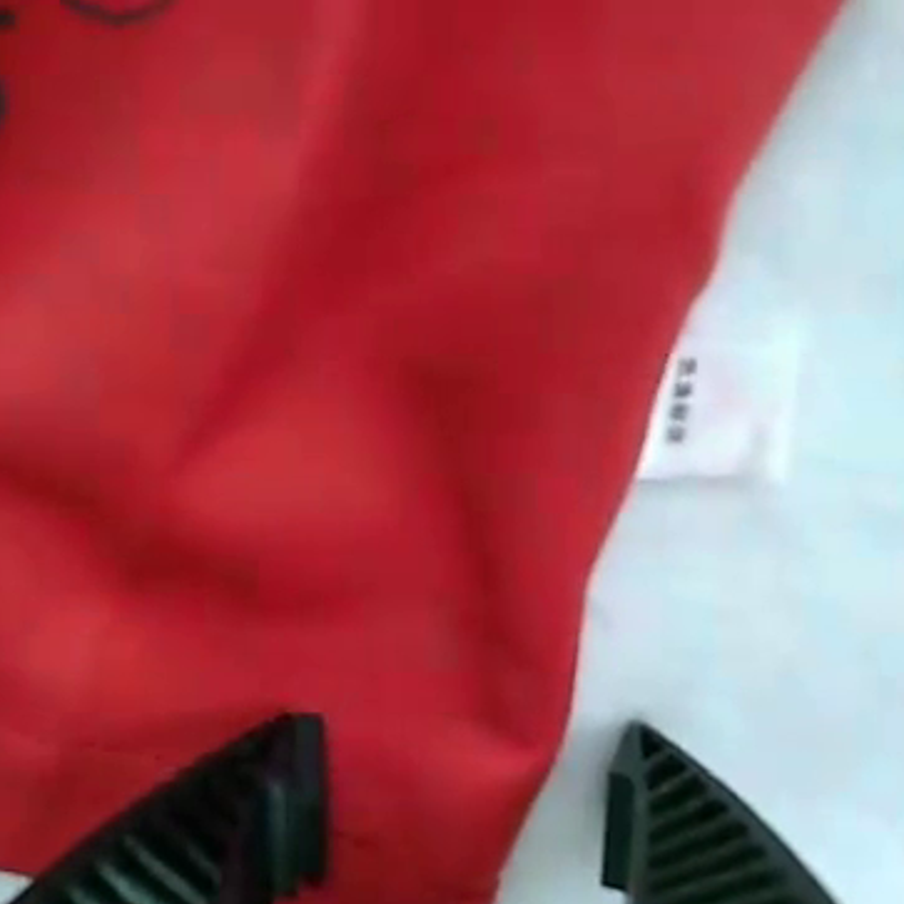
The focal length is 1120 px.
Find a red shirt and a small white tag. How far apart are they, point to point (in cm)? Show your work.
Red shirt: at (98, 379), depth ≈ 11.6 cm
Small white tag: at (730, 382), depth ≈ 10.6 cm
Difference across the image ≈ 6.2 cm
Depth difference = 11.6 − 10.6 = 1.0 cm
Distance = √(difference across the image² + depth difference²) = √(6.2² + 1.0²) = 6.3 cm
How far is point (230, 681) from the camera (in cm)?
12.7
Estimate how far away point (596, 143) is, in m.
0.102
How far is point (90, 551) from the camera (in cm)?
12.5
